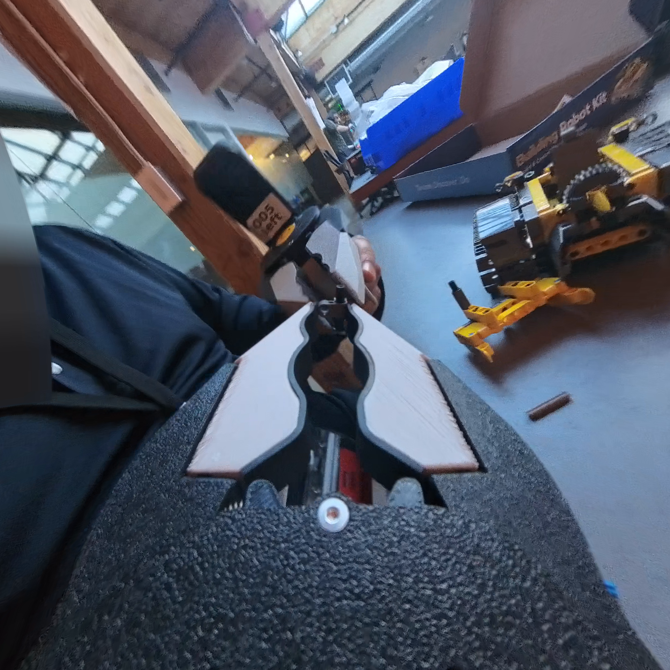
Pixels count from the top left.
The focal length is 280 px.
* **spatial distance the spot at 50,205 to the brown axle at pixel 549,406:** 393.3 centimetres
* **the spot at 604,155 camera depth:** 21.0 centimetres
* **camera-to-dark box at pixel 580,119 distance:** 35.8 centimetres
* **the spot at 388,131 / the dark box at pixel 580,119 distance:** 44.2 centimetres
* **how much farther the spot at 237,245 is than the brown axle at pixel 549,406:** 80.2 centimetres
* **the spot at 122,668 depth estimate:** 3.6 centimetres
